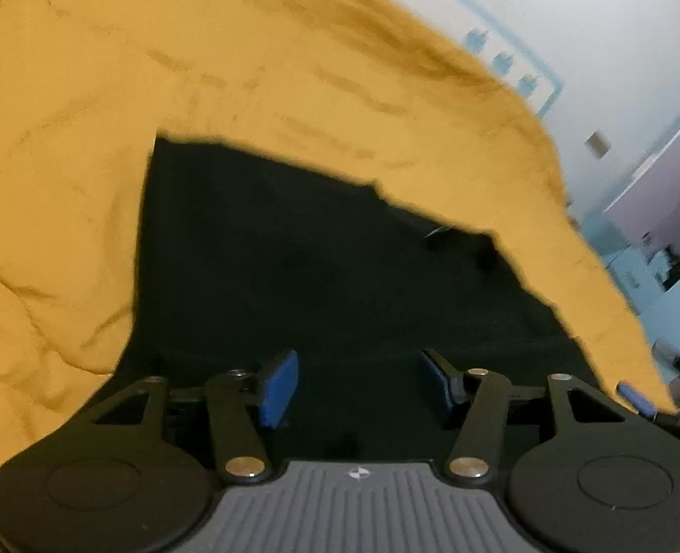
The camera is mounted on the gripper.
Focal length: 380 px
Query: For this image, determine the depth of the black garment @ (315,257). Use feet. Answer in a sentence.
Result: Its depth is about 1.0ft.
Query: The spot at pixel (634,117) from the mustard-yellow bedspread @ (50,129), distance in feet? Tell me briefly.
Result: Looks like 8.4ft.
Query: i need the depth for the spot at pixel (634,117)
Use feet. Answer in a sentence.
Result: The camera is 5.3ft from the spot at pixel (634,117).
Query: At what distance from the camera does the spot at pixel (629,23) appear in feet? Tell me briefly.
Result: 4.1ft from the camera.
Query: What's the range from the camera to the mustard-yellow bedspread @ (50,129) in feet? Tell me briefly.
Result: About 0.7ft.
